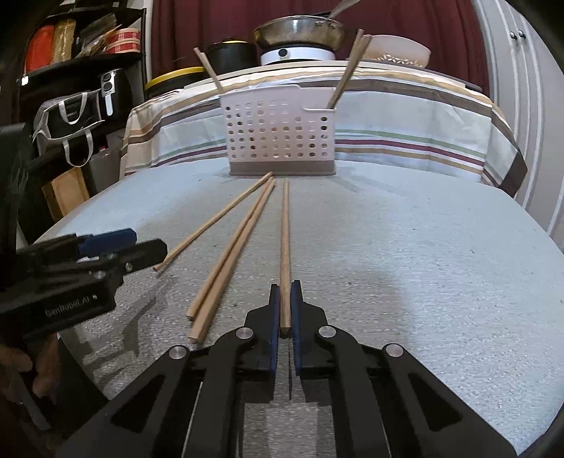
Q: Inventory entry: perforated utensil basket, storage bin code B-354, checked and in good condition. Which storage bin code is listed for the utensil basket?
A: The storage bin code listed is B-354.
Q: What depth does the camera see the single chopstick @ (x=213, y=221) at, in m?
A: The depth is 0.216 m.
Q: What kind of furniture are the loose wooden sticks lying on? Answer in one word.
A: Table
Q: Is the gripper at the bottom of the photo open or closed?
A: Closed on a wooden stick.
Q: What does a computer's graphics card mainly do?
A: It processes and renders the images that are shown on the screen.
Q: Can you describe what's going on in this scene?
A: A black robot gripper is working over a speckled grey table with several thin wooden sticks on it, and part of another black gripper shows at the left. A pale perforated basket with more sticks in it stands toward the back. Behind it are a striped cloth, some pots and bowls, and a dark red curtain.
Q: Estimate how far point (x=173, y=298) lies from the striped cloth @ (x=405, y=116) in the physical scene. Measure in m.
A: 0.528 m or so.
